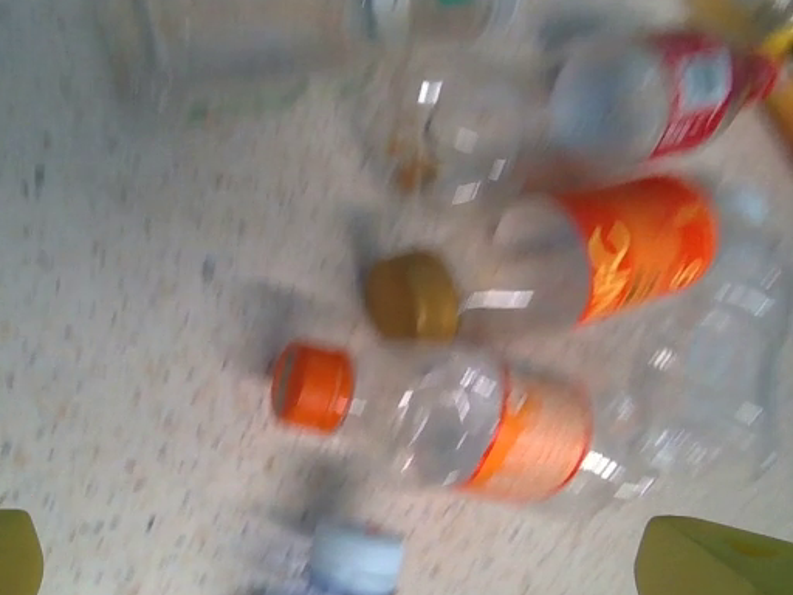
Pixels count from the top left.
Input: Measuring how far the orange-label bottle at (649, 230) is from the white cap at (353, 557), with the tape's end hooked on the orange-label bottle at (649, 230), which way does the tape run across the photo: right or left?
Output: Left.
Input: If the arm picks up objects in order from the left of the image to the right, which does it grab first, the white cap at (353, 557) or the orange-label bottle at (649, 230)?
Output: The white cap.
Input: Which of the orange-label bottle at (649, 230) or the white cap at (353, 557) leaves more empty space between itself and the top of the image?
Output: The white cap.
